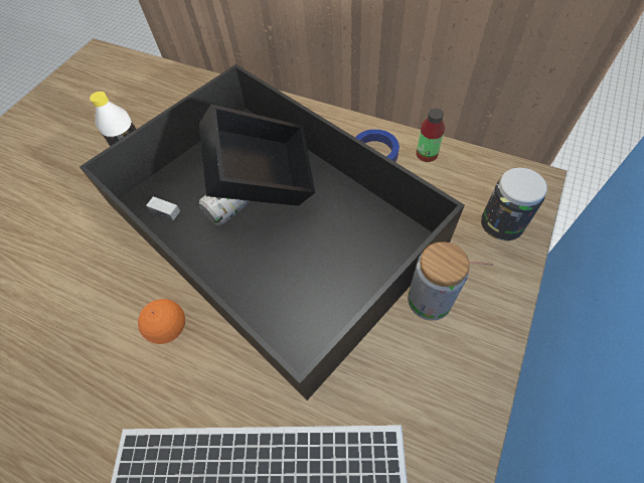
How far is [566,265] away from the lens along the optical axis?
95.2cm

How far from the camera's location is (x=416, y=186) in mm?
768

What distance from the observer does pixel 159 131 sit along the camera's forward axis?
0.894m

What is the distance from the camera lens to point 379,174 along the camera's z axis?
82.4 centimetres

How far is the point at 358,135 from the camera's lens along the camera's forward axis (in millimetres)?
949

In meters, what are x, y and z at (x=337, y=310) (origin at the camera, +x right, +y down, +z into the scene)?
(0.028, 0.123, 0.756)

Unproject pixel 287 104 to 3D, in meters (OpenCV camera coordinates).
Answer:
(-0.073, -0.291, 0.894)

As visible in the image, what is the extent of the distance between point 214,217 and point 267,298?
0.190m

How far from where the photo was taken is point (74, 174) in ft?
3.167

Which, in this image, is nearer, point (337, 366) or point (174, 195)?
point (337, 366)

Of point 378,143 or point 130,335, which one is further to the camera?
point 378,143

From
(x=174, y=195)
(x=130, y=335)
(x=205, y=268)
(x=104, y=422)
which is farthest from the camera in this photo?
(x=174, y=195)

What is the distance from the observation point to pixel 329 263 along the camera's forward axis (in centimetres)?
80.7

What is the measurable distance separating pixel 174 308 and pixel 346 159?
0.442 meters

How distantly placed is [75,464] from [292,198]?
0.567 meters

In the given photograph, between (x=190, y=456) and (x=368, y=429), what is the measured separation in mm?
270

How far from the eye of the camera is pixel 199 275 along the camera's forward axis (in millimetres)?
808
